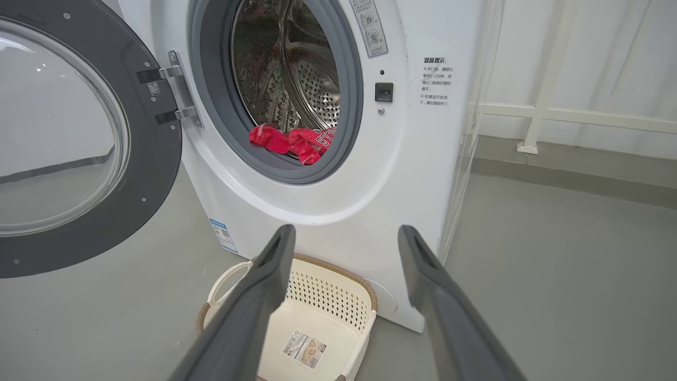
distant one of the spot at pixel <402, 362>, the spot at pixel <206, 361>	spot at pixel <402, 362>
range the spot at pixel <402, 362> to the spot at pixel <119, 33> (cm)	74.5
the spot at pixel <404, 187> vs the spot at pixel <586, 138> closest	spot at pixel <404, 187>
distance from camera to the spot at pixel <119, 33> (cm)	39.5
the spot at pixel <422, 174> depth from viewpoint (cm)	32.8
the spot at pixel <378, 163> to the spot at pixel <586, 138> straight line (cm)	112.0
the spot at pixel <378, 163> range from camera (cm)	36.8
